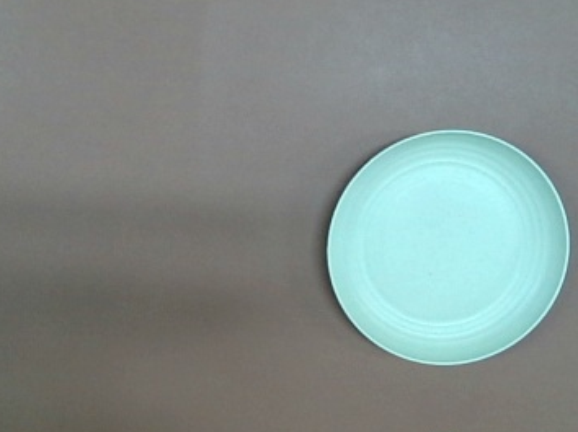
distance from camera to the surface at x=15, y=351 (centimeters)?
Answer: 64.7
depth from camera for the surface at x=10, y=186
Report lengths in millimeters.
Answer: 623
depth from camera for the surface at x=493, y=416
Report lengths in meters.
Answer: 0.640
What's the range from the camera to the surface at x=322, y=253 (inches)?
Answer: 24.5
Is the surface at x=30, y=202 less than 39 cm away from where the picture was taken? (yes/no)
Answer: No.
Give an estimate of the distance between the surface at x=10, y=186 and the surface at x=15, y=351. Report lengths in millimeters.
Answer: 171
